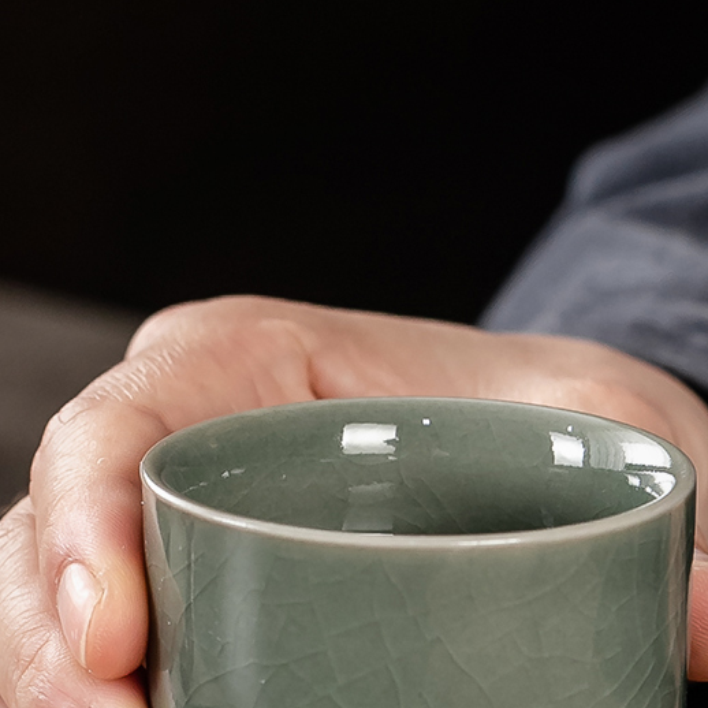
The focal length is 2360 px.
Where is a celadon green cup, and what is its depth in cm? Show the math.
Position in the image: (416, 621)
Endpoints: (156, 613), (685, 626)
Size in the image = sqrt((685 - 156)**2 + (626 - 613)**2) = 529 px
Physical size ~ 6.9 cm
Depth = focal length * physical size / size in the image = 2360 * 6.9 / 529 = 30.8 cm
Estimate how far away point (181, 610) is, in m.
0.316
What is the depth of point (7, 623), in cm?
36.7
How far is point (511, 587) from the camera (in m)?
0.298
